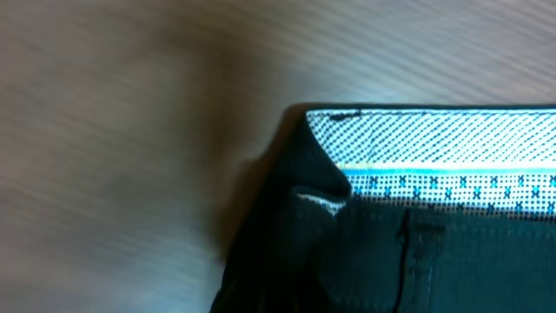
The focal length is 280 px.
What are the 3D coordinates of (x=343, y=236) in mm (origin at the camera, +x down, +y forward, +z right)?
(26, 94, 21)

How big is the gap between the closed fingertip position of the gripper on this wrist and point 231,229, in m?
0.018

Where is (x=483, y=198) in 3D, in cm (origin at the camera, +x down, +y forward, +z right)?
(1.4, 9.5, 7.0)

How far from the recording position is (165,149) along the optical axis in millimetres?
92

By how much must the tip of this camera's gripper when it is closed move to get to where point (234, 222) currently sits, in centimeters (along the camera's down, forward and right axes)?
(-1.1, 0.2, -1.4)

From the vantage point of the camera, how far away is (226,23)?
0.085 meters

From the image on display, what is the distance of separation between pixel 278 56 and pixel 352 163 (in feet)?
0.134

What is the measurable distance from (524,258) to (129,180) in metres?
0.139

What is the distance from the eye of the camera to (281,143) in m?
0.093

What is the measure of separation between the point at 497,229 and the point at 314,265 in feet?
0.213

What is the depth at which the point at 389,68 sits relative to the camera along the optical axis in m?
0.090

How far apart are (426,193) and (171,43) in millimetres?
95

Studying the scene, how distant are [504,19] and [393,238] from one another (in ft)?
0.257

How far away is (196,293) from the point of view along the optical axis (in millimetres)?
101

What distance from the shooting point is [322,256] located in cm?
9.3

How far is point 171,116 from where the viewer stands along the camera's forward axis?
0.090 m

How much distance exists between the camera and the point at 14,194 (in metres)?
0.093

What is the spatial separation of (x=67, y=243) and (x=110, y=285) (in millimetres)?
21

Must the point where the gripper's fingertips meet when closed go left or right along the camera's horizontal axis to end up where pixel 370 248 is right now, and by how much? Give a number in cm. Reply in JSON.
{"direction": "right", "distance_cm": 3.2}

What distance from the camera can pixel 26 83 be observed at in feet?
0.284

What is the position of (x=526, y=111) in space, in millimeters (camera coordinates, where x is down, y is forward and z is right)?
(-15, 93, 82)

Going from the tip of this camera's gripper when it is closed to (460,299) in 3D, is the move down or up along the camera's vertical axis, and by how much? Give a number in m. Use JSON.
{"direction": "down", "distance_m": 0.017}
